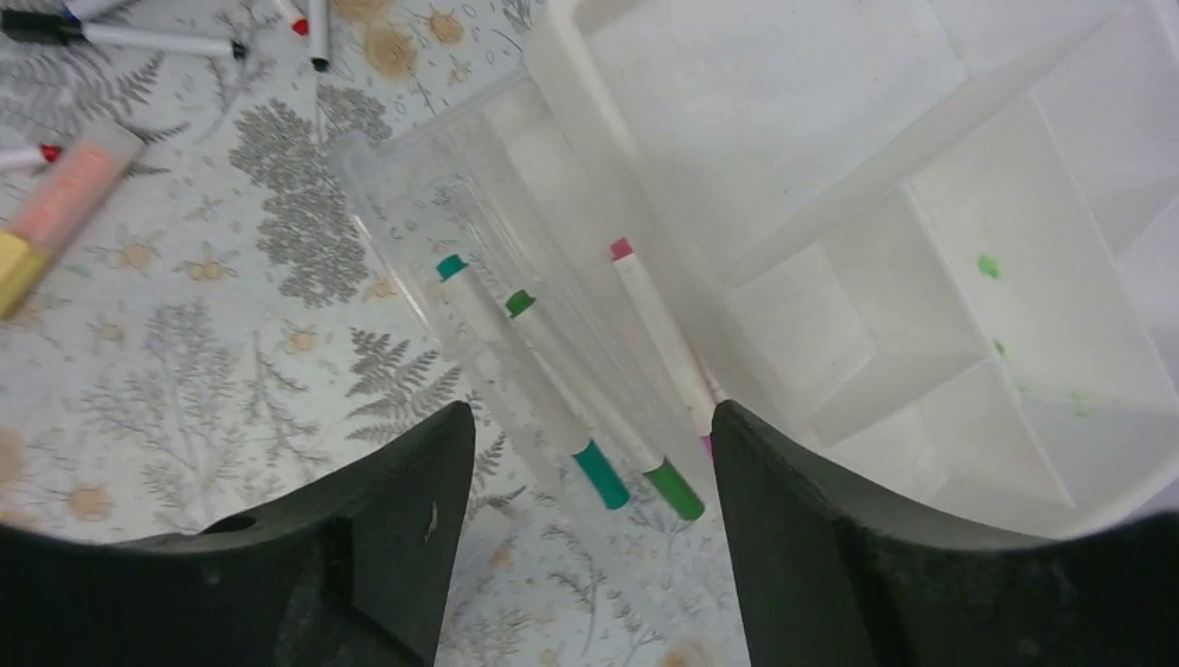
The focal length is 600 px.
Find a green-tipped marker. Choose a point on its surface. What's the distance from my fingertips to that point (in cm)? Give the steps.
Where the fingertips would meet: pixel (592, 414), depth ≈ 14.9 cm
Green-tipped marker: pixel (530, 316), depth ≈ 23.4 cm
Ahead = object depth - fingertip depth = 23.4 - 14.9 = 8.5 cm
Right of the fingertips ≈ -2.4 cm
Down from the fingertips ≈ -2.8 cm
Straight-line distance = sqrt(ahead^2 + right^2 + down^2) = sqrt(8.5^2 + (-2.4)^2 + (-2.8)^2) = 9.3 cm
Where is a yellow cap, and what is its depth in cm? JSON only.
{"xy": [22, 264], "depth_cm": 29.5}
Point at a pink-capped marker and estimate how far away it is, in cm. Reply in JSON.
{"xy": [38, 153], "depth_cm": 30.2}
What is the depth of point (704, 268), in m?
0.18
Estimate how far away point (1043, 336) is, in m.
0.22
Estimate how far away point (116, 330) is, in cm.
32.0
